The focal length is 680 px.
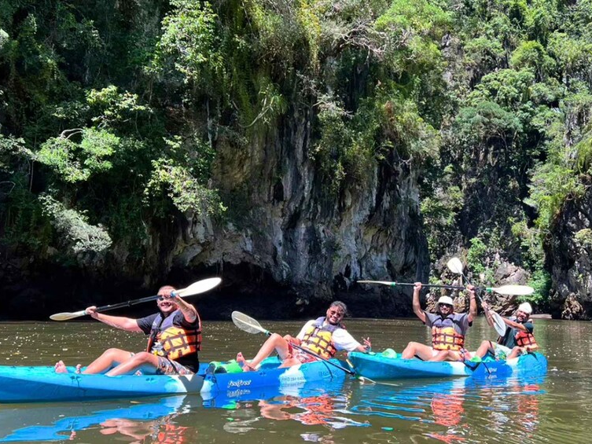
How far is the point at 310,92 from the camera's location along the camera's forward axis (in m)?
22.0

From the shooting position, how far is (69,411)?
5880mm

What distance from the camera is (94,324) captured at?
16269mm

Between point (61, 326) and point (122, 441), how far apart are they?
10.8 metres

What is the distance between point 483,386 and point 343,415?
2.94 meters

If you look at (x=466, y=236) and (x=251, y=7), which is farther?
(x=466, y=236)

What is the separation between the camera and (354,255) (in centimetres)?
2704

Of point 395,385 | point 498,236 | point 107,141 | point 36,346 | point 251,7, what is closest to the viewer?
point 395,385

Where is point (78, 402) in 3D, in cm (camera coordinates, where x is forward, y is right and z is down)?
(618, -195, 162)

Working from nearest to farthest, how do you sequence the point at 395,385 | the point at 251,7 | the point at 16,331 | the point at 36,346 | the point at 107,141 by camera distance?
1. the point at 395,385
2. the point at 36,346
3. the point at 16,331
4. the point at 107,141
5. the point at 251,7

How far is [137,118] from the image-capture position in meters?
17.2

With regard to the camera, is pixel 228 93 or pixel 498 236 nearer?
pixel 228 93

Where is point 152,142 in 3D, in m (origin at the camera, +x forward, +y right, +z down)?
(17.30, -3.60, -2.00)

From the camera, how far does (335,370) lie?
8.29m

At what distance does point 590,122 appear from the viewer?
2612 centimetres

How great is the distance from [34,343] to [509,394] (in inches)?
291

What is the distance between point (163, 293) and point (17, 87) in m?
12.0

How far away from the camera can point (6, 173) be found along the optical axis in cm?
1610

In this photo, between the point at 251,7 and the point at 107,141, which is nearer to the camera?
the point at 107,141

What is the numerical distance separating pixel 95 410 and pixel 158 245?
13.9 meters

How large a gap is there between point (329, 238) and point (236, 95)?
307 inches

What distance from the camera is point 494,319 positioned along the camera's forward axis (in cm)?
1098

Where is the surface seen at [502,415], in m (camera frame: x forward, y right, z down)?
(6.17, 1.88, 1.76)
